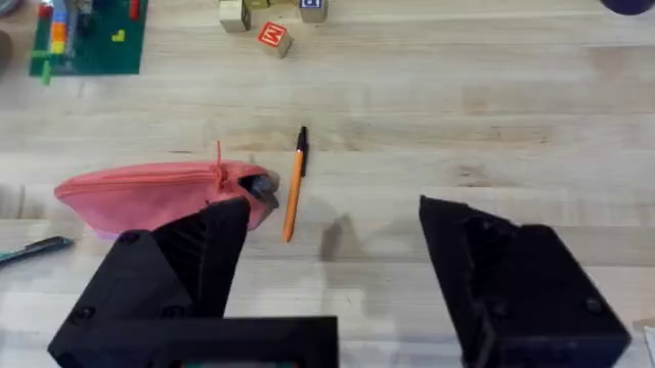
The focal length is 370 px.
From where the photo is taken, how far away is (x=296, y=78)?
500 millimetres

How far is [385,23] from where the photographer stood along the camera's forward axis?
1.662 feet

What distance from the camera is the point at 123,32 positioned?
528mm

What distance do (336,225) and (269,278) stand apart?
0.336 ft

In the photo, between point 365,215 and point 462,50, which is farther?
point 462,50

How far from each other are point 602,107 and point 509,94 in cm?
11.2

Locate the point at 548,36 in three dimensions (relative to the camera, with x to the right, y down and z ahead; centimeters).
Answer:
(28.0, -18.5, 48.5)

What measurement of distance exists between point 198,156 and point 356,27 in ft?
0.90

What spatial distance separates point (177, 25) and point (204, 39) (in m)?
0.05

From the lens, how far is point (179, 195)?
41.2cm

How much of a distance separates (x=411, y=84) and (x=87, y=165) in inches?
17.40

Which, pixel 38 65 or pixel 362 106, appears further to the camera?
pixel 38 65

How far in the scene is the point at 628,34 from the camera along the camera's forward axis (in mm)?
478

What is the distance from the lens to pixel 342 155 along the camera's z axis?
47.4cm

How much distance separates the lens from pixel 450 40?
1.621 ft

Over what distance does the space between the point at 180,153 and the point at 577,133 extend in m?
0.50

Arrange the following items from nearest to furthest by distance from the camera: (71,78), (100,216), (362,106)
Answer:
1. (100,216)
2. (362,106)
3. (71,78)

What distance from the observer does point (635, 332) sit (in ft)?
1.35

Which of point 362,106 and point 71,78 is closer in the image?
point 362,106

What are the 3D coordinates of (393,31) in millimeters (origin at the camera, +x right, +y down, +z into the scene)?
(83, -198, 503)

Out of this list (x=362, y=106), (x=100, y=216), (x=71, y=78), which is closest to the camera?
(x=100, y=216)

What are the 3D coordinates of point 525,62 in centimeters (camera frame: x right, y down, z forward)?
(24.8, -14.9, 48.0)

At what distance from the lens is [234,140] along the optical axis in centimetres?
48.9
